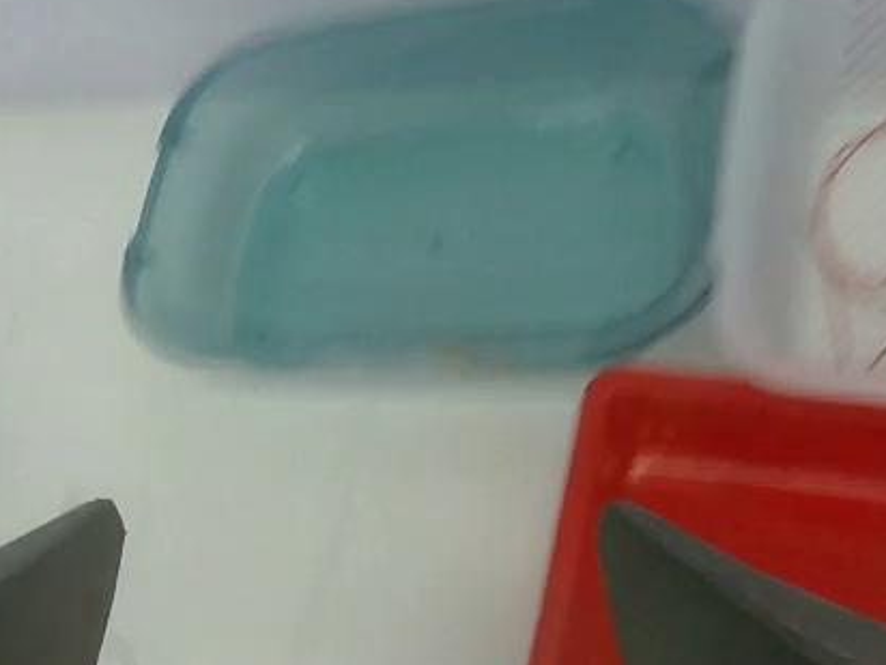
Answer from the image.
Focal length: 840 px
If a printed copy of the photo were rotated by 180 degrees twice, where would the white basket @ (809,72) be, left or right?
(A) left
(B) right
B
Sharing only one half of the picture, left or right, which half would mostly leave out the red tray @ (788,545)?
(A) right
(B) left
B
